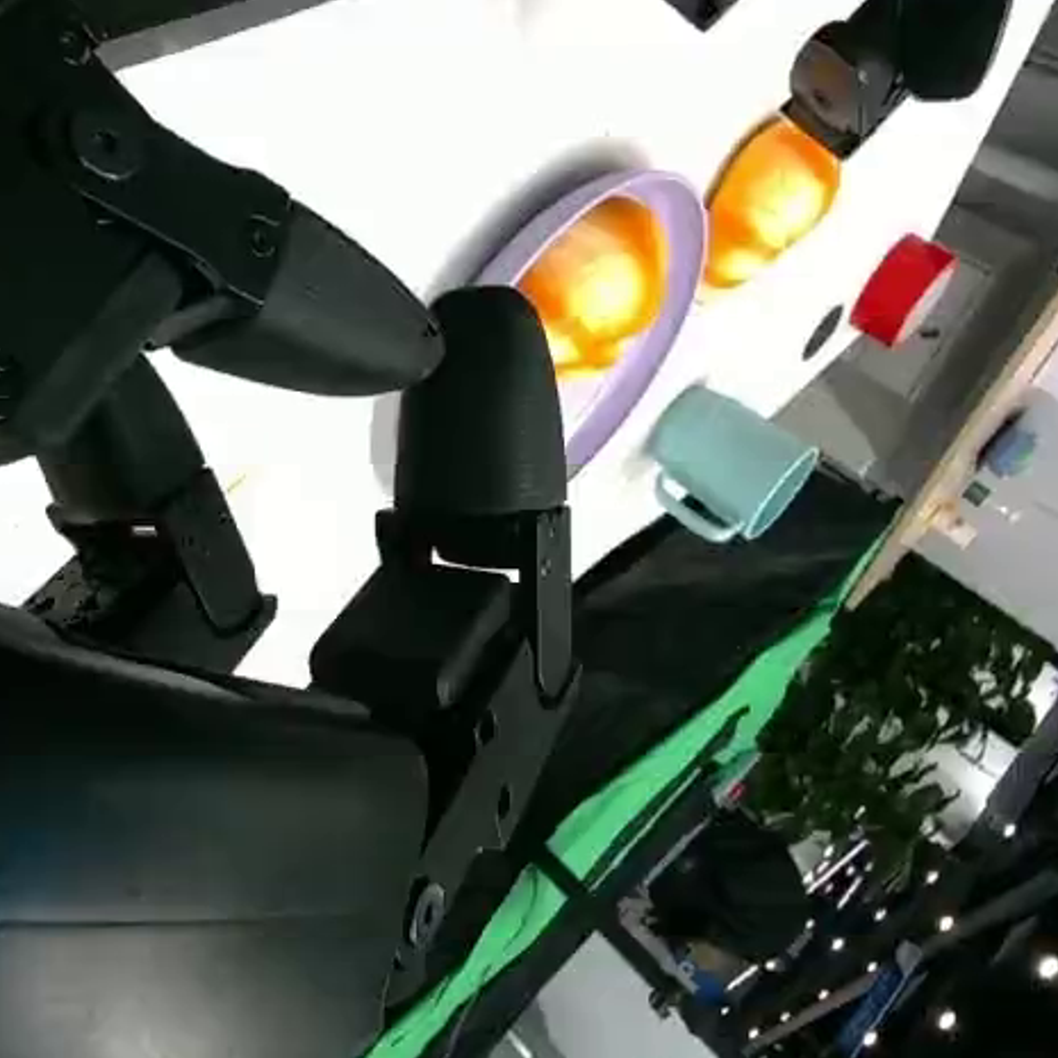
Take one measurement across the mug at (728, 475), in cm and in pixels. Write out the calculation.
Physical size ≈ 10.9 cm
Edges: (655, 430), (783, 509)
Size in the image = √((783 − 655)² + (509 − 430)²) = 150 px
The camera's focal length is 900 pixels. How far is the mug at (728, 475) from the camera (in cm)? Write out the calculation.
Distance from the camera = focal length × physical size / size in the image = 900 × 10.9 / 150 = 65.4 cm
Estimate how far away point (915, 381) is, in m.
2.05
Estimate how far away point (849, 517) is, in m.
1.25
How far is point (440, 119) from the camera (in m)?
0.29
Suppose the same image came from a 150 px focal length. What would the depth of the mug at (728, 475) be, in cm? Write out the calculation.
Distance from the camera = focal length × physical size / size in the image = 150 × 10.9 / 150 = 10.9 cm
